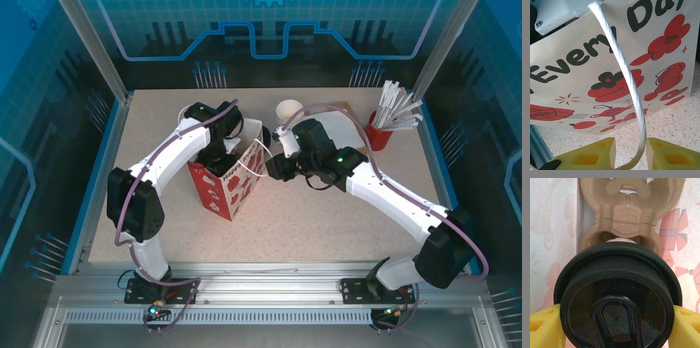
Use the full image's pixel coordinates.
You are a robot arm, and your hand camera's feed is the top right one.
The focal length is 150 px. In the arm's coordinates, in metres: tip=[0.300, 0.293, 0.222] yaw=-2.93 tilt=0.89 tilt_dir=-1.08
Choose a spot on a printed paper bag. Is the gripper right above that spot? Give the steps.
Printed paper bag: pixel (601, 63)
Going straight down, the gripper lands at: (665, 147)
Gap right in the picture ≈ -0.020 m
Gap up in the picture ≈ 0.060 m
Picture right, in the arm's axes = (cos(yaw), sin(yaw)) = (cos(-2.93), sin(-2.93)) = (-0.978, -0.210)
Picture up, in the arm's axes = (-sin(yaw), cos(yaw)) = (0.210, -0.978)
Move = gap right × picture right + gap up × picture up = -0.020 × (-0.978, -0.210) + 0.060 × (0.210, -0.978) = (0.032, -0.054) m
Goal = tip + move = (0.300, 0.293) + (0.032, -0.054) = (0.332, 0.239) m
Distance to move = √(0.032² + (-0.054)²) = 0.063 m
Lined up (within 0.02 m)? 0.063 ≥ 0.02, so no
